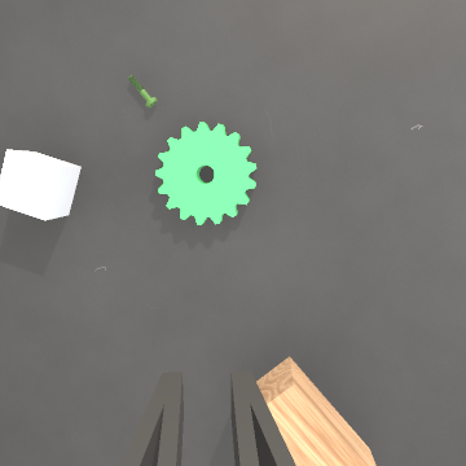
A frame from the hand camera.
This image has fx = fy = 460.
Relative to the gripper, pixel (348, 315) is on the right.
The approach depth from the fingertips to the block at (311, 421) is about 75 millimeters.
To bring the fingertips to the gear at (188, 174), the gripper must move 7 millimeters to the left, 22 millimeters up and 123 millimeters forward.
The distance separating the block at (36, 184) from the fingertips is 140 millimeters.
The approach-axis offset between the TCP and the bolt at (143, 92) is 140 millimeters.
To point right at the bolt at (143, 92), I need to shift 29 millimeters to the left and 57 millimeters up.
To face the block at (311, 421) head-on, the hand should translate 46 millimeters to the right and 76 millimeters down.
